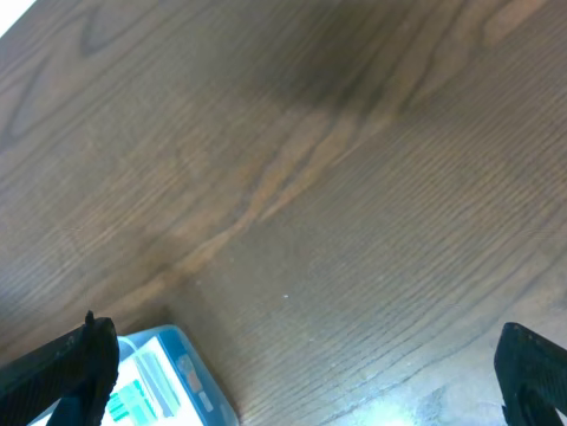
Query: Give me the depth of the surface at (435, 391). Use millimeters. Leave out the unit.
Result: 271
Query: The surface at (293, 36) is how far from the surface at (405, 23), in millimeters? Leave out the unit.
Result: 92
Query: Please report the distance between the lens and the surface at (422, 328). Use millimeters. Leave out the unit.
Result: 276
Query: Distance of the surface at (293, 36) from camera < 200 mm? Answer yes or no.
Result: No
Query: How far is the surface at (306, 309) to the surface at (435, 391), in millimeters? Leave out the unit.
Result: 111
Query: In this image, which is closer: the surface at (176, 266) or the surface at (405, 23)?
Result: surface at (405, 23)
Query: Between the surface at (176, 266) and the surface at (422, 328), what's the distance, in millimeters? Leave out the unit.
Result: 212
